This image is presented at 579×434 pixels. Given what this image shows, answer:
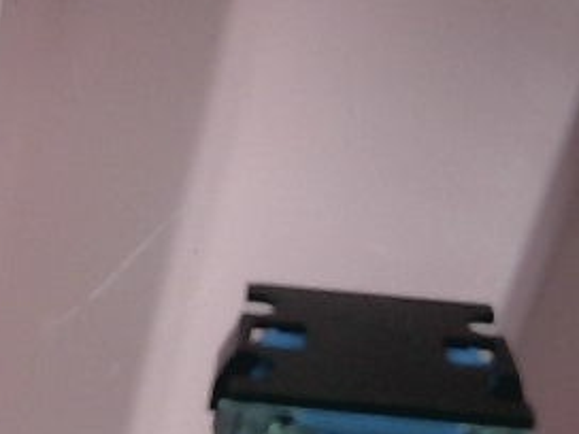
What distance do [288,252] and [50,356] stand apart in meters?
0.077

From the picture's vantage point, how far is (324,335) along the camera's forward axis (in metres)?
0.116

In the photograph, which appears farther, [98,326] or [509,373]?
[98,326]

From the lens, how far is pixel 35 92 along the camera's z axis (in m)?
0.261

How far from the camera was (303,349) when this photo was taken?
112mm

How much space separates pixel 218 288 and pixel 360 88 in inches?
2.73

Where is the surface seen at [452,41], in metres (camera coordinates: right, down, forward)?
(0.043, -0.046, 0.266)

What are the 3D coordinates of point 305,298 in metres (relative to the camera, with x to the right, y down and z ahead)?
(0.002, 0.010, 0.125)

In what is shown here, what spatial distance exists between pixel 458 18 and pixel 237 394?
0.600ft

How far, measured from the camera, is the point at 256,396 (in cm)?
10.3

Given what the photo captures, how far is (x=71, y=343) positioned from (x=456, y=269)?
114 millimetres

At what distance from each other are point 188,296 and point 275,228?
32 millimetres

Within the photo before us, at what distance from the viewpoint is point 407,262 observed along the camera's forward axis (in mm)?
286

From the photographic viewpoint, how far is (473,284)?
0.950 ft

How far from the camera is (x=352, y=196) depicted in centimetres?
27.8

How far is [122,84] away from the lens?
0.262m

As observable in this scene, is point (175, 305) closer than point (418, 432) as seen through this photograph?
No

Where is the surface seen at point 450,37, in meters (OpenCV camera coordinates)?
(0.042, -0.047, 0.266)

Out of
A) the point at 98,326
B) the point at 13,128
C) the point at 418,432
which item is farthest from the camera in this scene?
the point at 98,326

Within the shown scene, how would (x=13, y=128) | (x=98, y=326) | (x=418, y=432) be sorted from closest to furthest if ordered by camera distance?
1. (x=418, y=432)
2. (x=13, y=128)
3. (x=98, y=326)

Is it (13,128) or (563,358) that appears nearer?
(13,128)

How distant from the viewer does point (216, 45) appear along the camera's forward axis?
0.261 meters

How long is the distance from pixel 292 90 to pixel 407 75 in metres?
0.031
